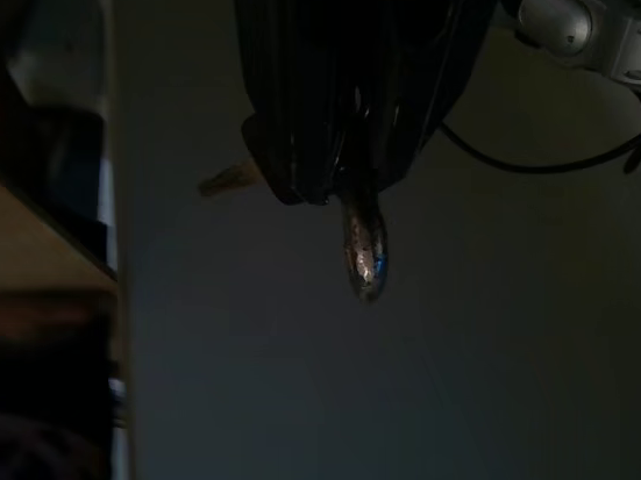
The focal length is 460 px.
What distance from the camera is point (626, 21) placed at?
0.963 feet

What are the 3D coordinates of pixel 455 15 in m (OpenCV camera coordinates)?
(0.019, -0.031, 0.065)

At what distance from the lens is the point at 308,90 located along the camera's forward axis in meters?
0.07

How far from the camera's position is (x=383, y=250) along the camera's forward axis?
9.8 cm

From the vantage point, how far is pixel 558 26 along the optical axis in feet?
1.05

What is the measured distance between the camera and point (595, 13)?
1.017ft

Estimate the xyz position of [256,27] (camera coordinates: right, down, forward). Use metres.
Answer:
(-0.009, -0.031, 0.066)

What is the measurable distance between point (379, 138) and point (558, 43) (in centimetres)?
30.9

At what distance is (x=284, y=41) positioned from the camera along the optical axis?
6.5 cm

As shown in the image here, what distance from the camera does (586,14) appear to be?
0.31 m

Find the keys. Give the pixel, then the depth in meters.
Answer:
(361, 236), 0.097 meters

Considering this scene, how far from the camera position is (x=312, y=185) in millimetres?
91
